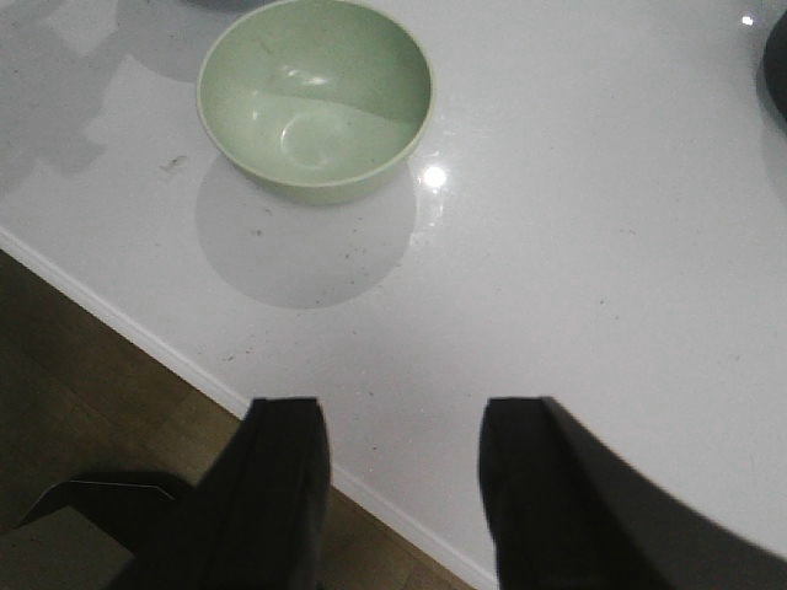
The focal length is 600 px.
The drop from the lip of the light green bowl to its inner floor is 5.5 cm.
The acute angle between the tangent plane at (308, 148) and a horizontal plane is 4 degrees.
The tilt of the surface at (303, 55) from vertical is 21 degrees.
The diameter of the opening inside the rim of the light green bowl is 12.3 cm.
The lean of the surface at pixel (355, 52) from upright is 25 degrees.
